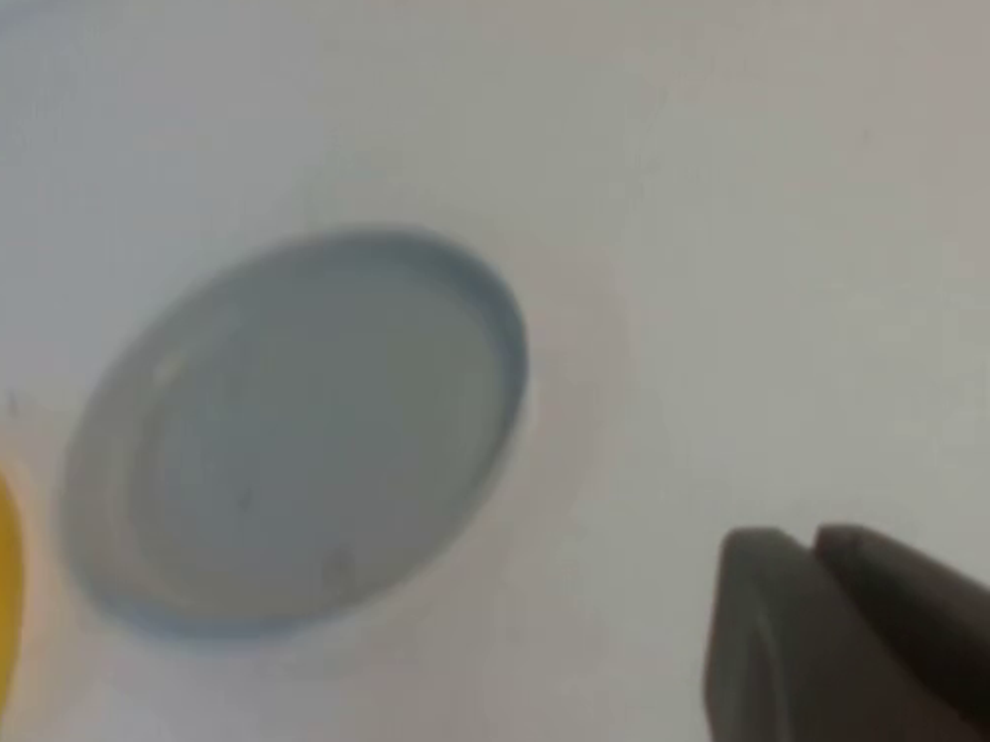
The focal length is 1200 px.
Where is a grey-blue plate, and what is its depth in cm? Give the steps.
Pixel: (296, 437)
Endpoints: (69, 548), (522, 322)
Apparent size = √((522 - 69)² + (548 - 322)²) = 506 px
Real size ≈ 20.0 cm
Distance = focal length · real size / apparent size = 1200 · 20.0 / 506 = 47.4 cm
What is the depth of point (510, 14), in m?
0.62
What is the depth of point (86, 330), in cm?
58.8
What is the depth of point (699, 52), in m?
0.53
